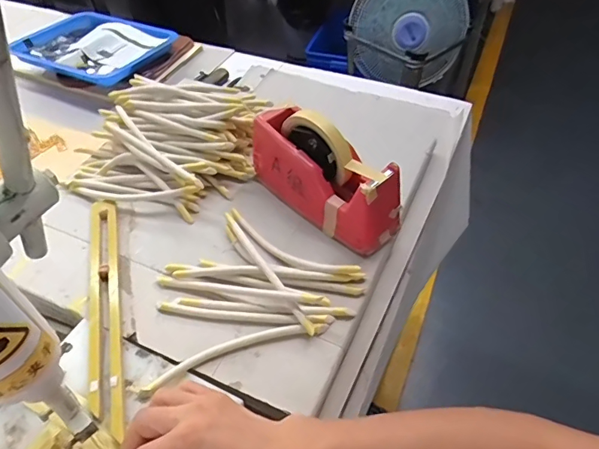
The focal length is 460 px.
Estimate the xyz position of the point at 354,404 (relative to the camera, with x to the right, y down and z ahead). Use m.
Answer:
(0.059, 0.191, 0.486)

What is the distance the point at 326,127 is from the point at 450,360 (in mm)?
961

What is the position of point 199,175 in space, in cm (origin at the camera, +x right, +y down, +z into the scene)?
(-13.5, -6.7, 61.5)

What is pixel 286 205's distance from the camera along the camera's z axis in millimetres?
583

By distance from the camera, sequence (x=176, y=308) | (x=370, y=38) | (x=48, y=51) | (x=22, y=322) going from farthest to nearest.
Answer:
1. (x=370, y=38)
2. (x=48, y=51)
3. (x=176, y=308)
4. (x=22, y=322)

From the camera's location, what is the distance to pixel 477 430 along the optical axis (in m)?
0.380

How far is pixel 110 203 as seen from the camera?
58.6cm

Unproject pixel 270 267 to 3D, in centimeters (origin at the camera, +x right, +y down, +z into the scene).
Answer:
(-3.1, 4.7, 49.3)

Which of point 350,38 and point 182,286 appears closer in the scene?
point 182,286

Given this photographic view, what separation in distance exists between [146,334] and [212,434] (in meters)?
0.160

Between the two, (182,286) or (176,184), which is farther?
(176,184)

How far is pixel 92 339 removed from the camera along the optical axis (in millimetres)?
463

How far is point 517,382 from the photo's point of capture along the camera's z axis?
3.910 ft

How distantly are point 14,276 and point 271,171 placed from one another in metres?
0.322

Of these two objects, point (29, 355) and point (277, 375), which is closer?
point (29, 355)

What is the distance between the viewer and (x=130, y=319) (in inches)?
18.94

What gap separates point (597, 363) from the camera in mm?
1078

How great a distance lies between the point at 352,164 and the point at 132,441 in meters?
0.335

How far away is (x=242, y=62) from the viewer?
92.2 centimetres

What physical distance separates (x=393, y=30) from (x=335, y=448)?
1.468 m

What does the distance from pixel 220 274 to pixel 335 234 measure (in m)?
0.140

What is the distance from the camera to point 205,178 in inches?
24.03

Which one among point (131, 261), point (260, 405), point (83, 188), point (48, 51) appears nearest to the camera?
point (260, 405)
